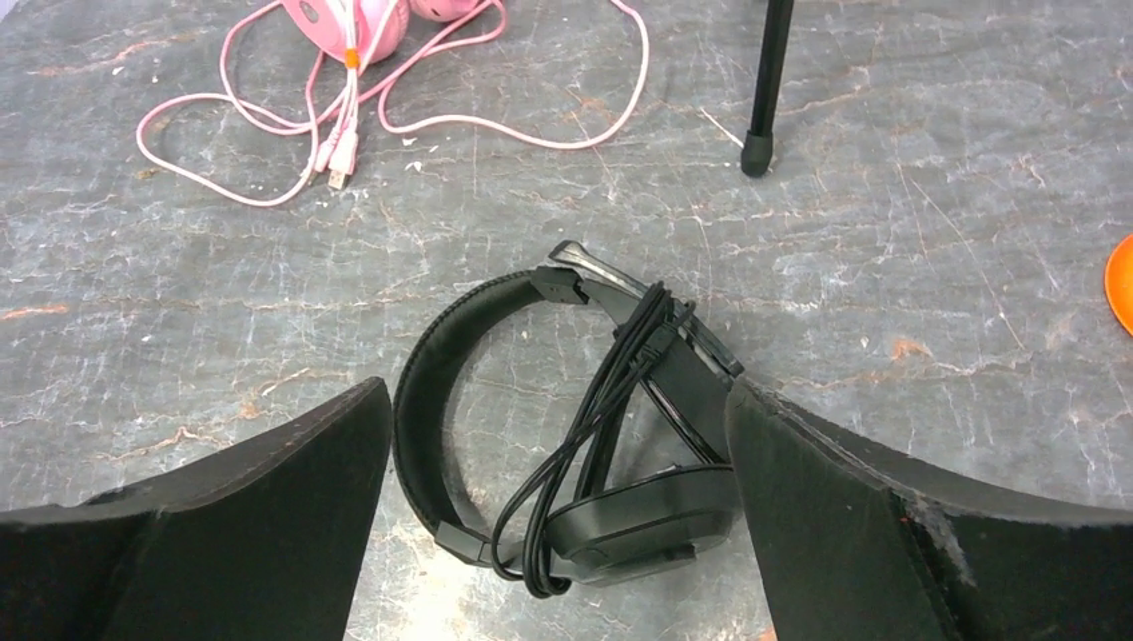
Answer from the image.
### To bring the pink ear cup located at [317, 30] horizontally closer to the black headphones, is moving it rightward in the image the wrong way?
No.

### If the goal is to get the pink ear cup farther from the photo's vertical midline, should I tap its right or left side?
Right.

